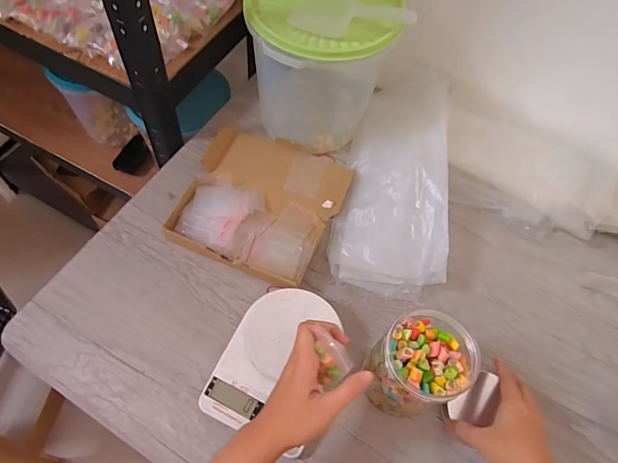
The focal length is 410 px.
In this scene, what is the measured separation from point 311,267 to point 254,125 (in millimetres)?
287

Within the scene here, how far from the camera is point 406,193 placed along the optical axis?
0.60 metres

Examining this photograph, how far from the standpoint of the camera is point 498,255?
0.62 meters

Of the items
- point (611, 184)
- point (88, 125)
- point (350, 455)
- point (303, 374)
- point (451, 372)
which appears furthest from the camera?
point (88, 125)

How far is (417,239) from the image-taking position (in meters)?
0.58

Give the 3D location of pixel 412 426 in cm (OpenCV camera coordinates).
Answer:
(11.9, 22.8, 47.7)

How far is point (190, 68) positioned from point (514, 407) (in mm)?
630

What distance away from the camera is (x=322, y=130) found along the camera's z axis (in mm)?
705

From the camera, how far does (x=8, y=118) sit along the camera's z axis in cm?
110.2

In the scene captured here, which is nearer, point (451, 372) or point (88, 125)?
point (451, 372)

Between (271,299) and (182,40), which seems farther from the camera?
(182,40)

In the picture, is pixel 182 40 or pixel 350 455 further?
pixel 182 40

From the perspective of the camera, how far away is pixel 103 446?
109.4 centimetres

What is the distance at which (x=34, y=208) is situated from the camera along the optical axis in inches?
69.21

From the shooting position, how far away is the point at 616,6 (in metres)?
0.65

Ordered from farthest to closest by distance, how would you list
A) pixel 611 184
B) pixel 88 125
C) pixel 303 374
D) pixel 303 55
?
pixel 88 125 → pixel 611 184 → pixel 303 55 → pixel 303 374

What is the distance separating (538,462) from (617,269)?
378 mm

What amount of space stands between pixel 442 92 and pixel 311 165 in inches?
8.93

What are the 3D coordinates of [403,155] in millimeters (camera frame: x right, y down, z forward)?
(139, -111, 636)

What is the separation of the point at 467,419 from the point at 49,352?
0.53 metres

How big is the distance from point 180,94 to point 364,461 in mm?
582

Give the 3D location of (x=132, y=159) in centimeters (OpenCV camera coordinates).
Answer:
(-42.6, -17.2, 97.6)

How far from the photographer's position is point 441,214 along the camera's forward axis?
57.0cm
